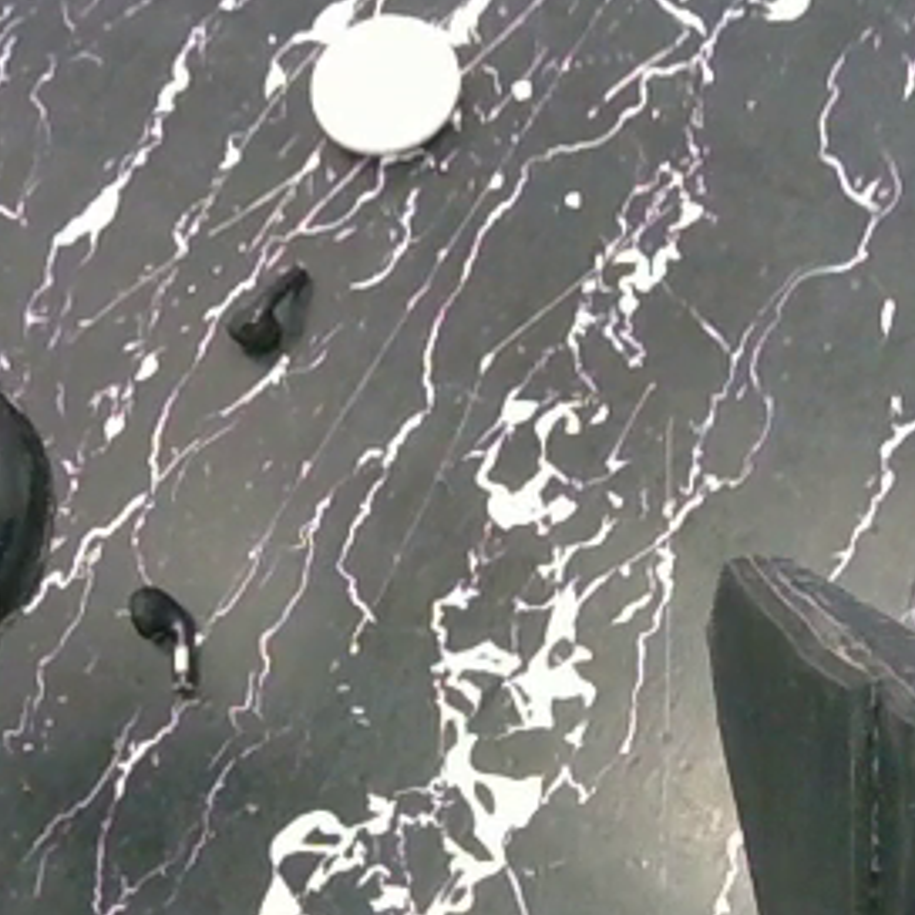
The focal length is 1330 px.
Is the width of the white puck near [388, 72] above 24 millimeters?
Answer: yes
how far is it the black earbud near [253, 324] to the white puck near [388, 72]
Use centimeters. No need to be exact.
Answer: approximately 10 centimeters
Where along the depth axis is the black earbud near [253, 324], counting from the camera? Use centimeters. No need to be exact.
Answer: approximately 42 centimeters
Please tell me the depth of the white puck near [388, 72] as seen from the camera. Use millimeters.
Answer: approximately 440 millimeters
